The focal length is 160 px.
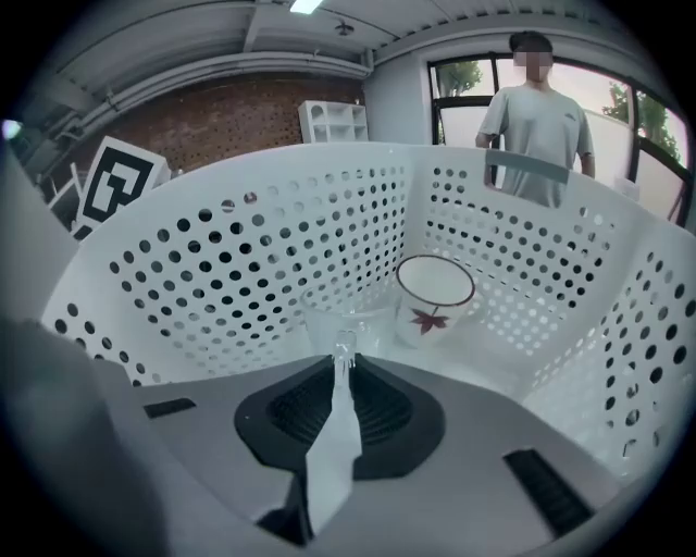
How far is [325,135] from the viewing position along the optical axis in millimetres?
1859

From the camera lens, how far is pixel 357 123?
6.456ft

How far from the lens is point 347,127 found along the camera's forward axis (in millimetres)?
1962

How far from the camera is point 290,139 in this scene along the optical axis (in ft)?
6.03

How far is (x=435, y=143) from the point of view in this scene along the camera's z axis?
1883 millimetres

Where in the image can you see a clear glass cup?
[346, 321]

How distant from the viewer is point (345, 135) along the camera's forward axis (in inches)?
79.79

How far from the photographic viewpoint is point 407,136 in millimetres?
1911
